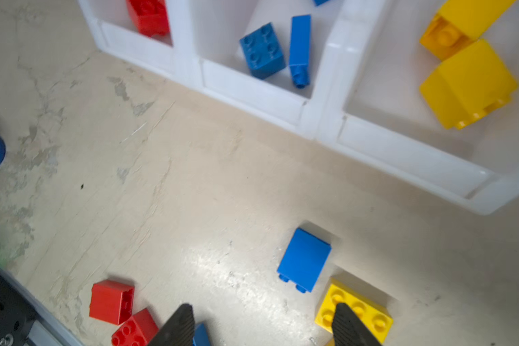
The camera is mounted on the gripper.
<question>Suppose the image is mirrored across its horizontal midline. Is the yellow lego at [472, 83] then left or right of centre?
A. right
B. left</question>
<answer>A. right</answer>
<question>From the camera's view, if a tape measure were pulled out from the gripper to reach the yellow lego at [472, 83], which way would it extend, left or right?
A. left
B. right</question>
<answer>B. right</answer>
